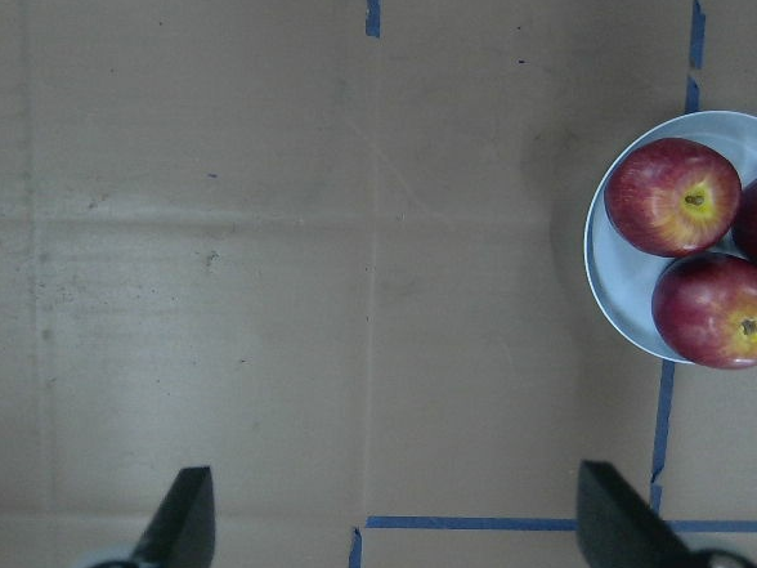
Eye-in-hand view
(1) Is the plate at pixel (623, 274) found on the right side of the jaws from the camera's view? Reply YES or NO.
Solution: YES
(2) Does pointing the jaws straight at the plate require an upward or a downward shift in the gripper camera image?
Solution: Up
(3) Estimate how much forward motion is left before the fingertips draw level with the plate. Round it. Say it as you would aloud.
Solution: Twenty-nine centimetres
